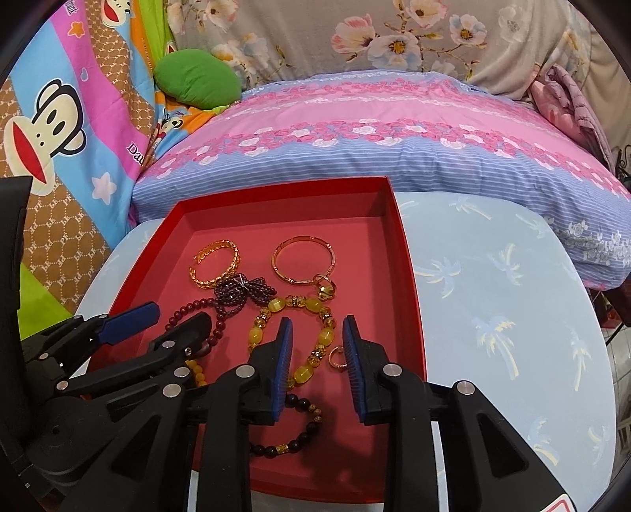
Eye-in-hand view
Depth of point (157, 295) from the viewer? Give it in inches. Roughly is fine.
about 9 inches

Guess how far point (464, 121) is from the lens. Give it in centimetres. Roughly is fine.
about 36 centimetres

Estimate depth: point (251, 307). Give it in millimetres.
about 200 millimetres

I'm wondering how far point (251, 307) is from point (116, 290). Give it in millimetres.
about 217 millimetres

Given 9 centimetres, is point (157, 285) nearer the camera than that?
nope

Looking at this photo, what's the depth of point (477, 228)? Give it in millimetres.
about 217 millimetres

